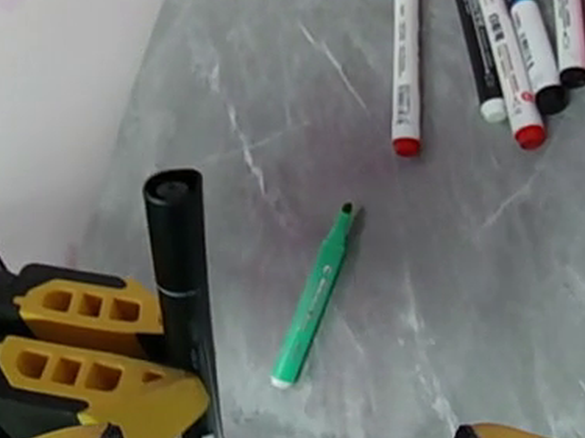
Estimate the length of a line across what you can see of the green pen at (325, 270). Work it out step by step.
Physical size ≈ 12.3 cm
Edges: (280, 387), (352, 204)
Size in the image = sqrt((352 - 280)^2 + (387 - 204)^2) = 197 px
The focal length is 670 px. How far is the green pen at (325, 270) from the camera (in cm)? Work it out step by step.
Distance from the camera = focal length * physical size / size in the image = 670 * 12.3 / 197 = 41.8 cm
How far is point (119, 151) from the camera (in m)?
0.69
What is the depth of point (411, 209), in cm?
37.2
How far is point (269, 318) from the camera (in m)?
0.43
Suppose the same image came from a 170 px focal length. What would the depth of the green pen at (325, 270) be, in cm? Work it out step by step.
Distance from the camera = focal length * physical size / size in the image = 170 * 12.3 / 197 = 10.6 cm
